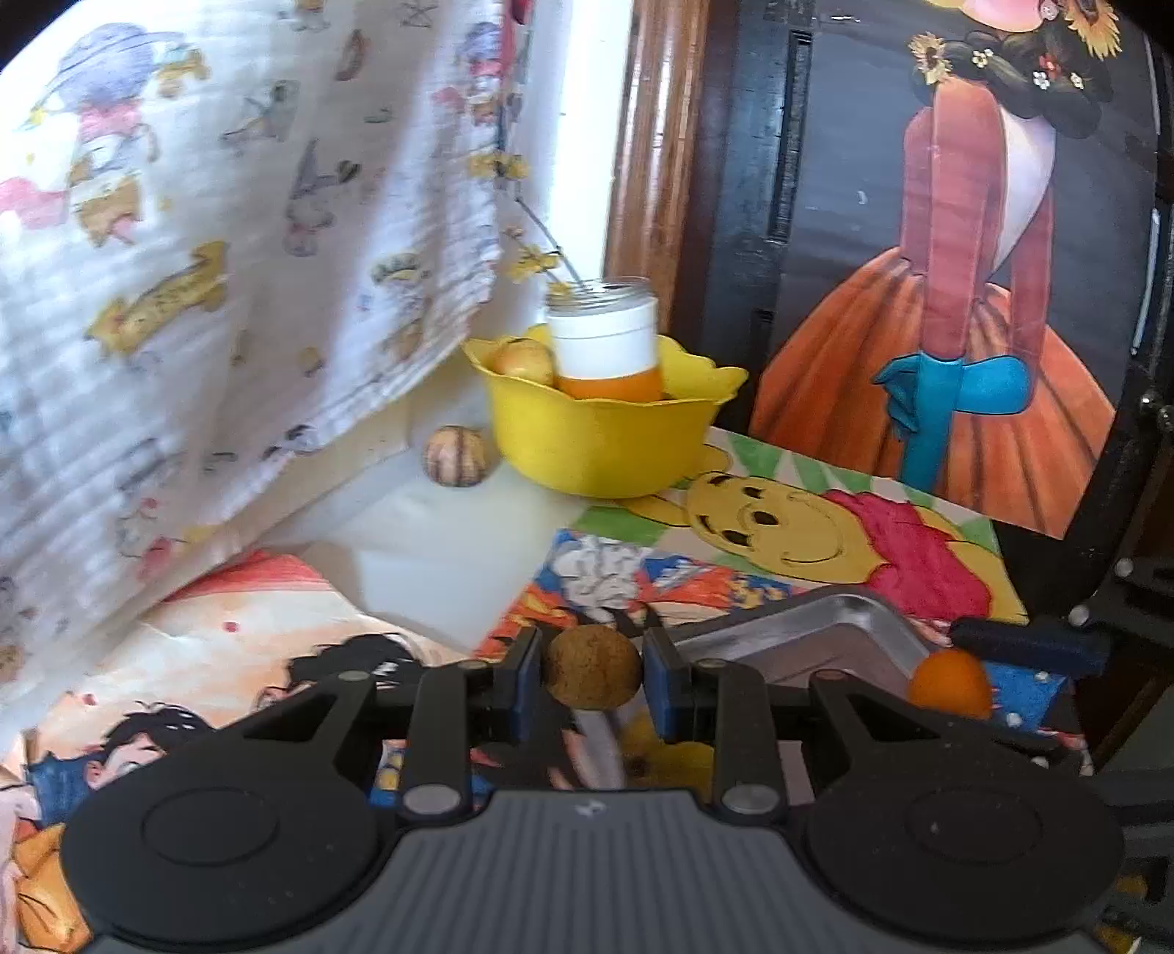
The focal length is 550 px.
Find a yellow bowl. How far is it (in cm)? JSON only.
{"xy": [588, 448], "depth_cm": 37.4}
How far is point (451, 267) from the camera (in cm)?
34.8
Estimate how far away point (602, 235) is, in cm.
50.1
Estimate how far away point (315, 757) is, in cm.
6.4
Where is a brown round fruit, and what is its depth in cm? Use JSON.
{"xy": [593, 664], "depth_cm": 14.4}
